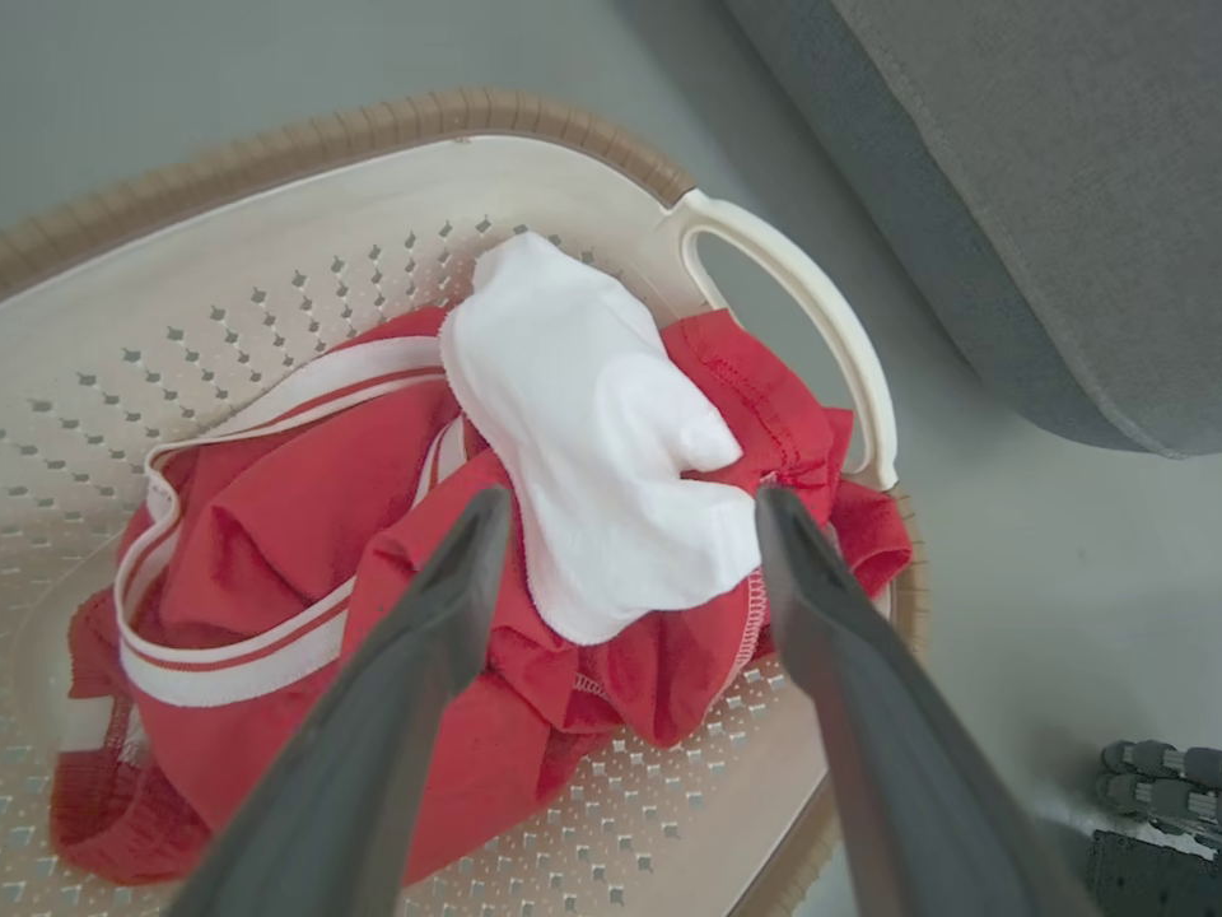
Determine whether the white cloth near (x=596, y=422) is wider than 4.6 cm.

Yes

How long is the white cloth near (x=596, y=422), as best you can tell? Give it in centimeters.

13.0

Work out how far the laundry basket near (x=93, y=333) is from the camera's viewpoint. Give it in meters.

0.143

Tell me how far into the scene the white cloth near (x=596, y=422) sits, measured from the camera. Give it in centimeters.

17.1

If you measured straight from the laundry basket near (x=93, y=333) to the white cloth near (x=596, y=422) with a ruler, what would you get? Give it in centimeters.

12.5

